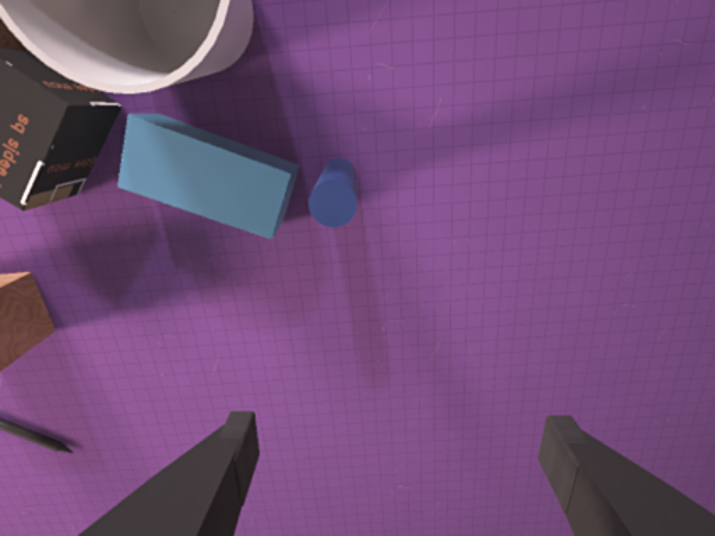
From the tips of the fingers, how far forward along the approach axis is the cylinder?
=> 7.6 centimetres
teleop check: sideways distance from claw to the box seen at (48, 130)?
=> Left 17.1 centimetres
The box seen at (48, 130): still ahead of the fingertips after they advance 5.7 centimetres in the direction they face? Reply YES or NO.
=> YES
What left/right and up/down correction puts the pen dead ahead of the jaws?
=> Left 28.2 centimetres, down 15.2 centimetres
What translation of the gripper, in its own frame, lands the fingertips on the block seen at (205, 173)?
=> Left 10.0 centimetres, up 6.4 centimetres, forward 12.4 centimetres
